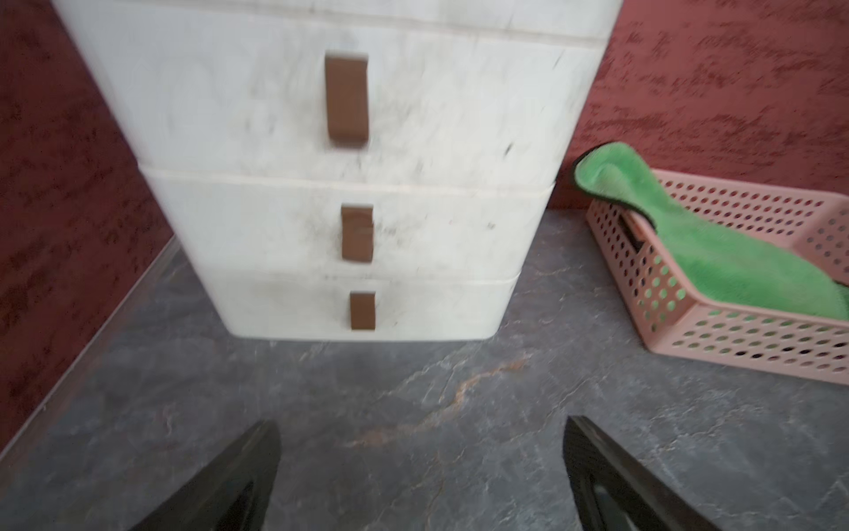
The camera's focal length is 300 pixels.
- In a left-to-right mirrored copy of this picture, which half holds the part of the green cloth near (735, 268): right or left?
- Left
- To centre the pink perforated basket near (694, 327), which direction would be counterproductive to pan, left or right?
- Left
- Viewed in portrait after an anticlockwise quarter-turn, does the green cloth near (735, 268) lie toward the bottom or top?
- Top
